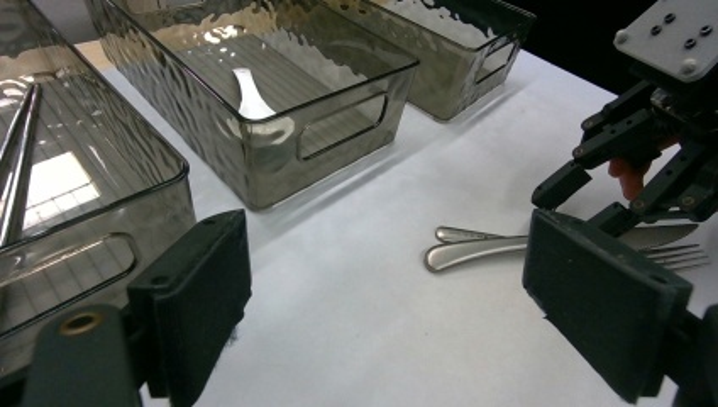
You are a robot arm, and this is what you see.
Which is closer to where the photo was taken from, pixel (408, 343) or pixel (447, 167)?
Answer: Pixel (408, 343), I think.
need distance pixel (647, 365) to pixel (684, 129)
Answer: Estimated: 21.4 centimeters.
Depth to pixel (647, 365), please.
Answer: It's roughly 6.5 centimeters from the lens.
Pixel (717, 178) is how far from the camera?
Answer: About 19.1 centimeters from the camera.
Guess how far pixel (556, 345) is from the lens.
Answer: Roughly 22.3 centimeters.
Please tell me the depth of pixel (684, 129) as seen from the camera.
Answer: Pixel (684, 129) sits about 21.2 centimeters away.
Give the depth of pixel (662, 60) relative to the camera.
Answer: The depth is 18.3 centimeters.
